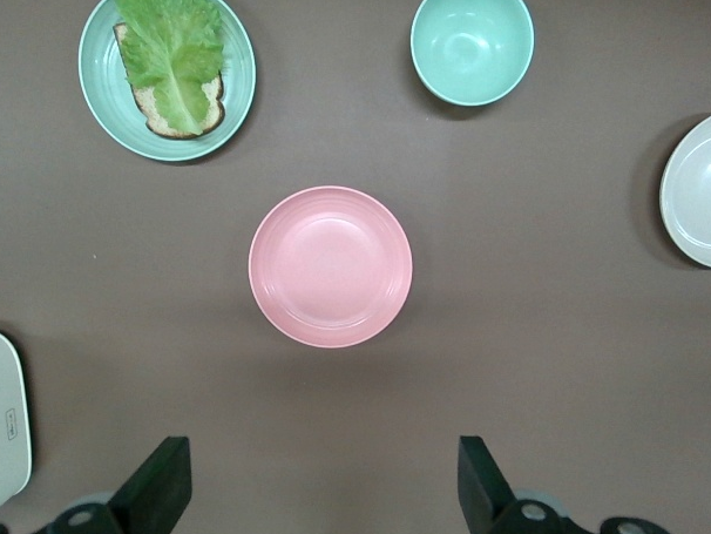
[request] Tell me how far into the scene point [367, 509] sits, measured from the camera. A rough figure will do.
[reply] 63 cm
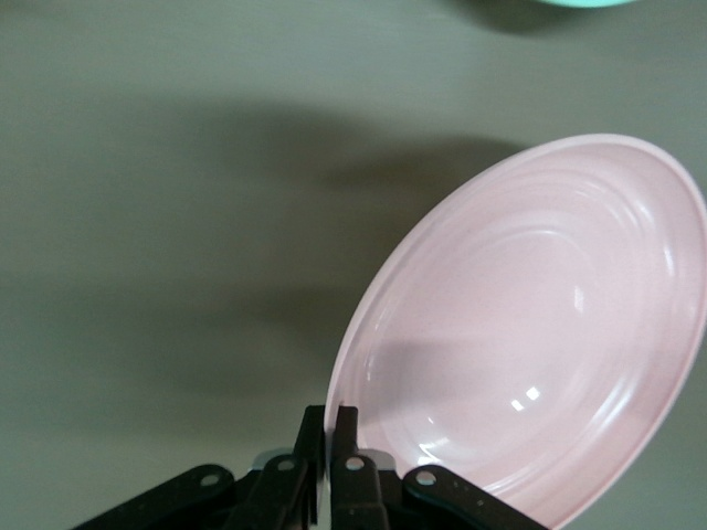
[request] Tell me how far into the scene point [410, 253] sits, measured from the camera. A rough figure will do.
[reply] 13 cm
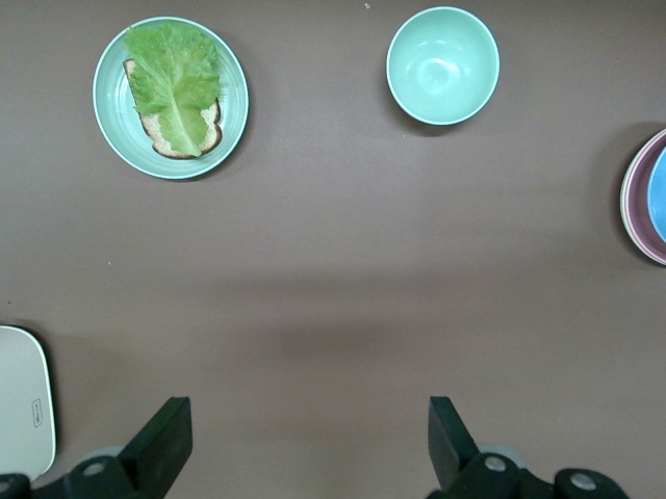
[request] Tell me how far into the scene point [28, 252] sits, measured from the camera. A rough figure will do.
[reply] 57 cm
